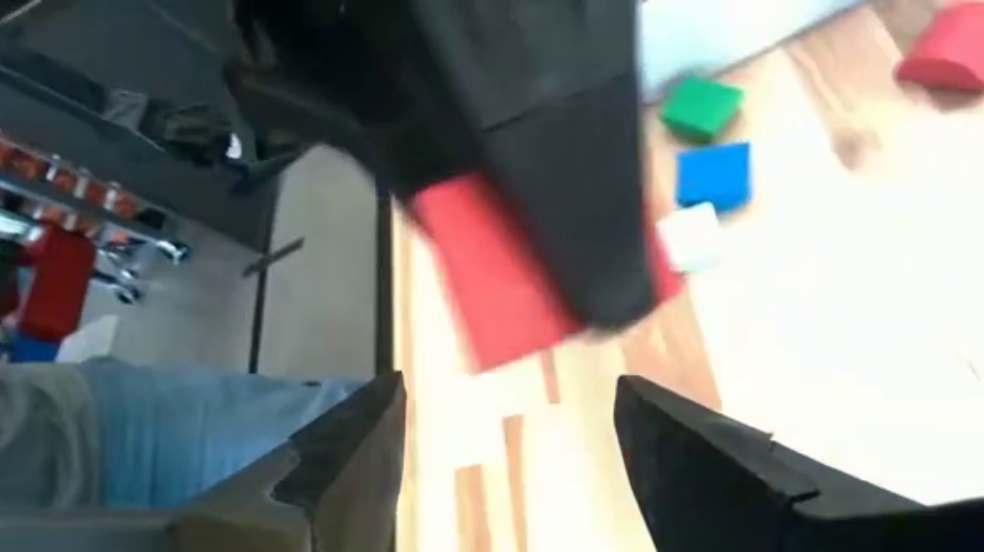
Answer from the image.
Query: Would the red wooden block located at [946, 64] appear on the left or right if this photo were shown mirrored?
Result: left
Query: With y measured downward from the top of the image, whose center has the lower y number, the red wooden block located at [946, 64] or the small bright-blue block located at [712, 167]?
Result: the red wooden block
Query: Does the left side of the frame lie nearer to the small bright-blue block located at [712, 167] than the right side does?
Result: no
Query: A graduated filter darkens the photo progressively toward its top edge. Which of the small bright-blue block located at [712, 167] or the red wooden block located at [946, 64] gets darkened more?
Result: the red wooden block
Query: To bring the small bright-blue block located at [712, 167] within the gripper's grasp, should the gripper travel toward the camera image's left side?
Result: no
Query: To keep clear of the red wooden block located at [946, 64], should the operator jog the gripper to the left or right, as seen in the camera image?
Result: left
